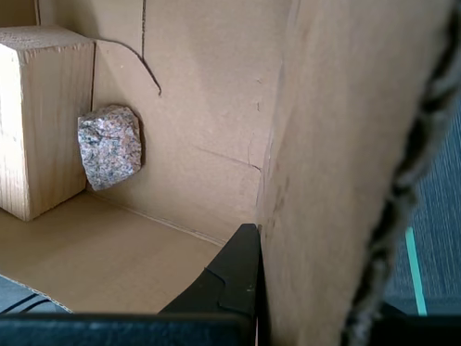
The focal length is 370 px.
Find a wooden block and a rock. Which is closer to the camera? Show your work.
Wooden block: at (32, 70), depth: about 20.0 cm
Rock: at (108, 139), depth: about 23.7 cm
Depths: 20.0 < 23.7
Closer: wooden block
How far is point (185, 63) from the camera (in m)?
0.215
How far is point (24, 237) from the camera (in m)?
0.241
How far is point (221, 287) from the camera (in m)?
0.068
